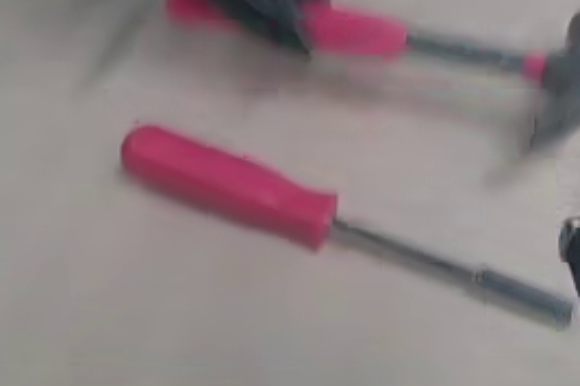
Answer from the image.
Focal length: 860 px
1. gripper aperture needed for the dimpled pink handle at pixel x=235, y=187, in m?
0.022 meters
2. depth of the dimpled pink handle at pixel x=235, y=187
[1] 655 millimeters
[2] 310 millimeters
2
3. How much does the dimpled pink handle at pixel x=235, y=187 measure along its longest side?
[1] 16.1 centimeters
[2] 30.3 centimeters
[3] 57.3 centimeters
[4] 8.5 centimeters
4
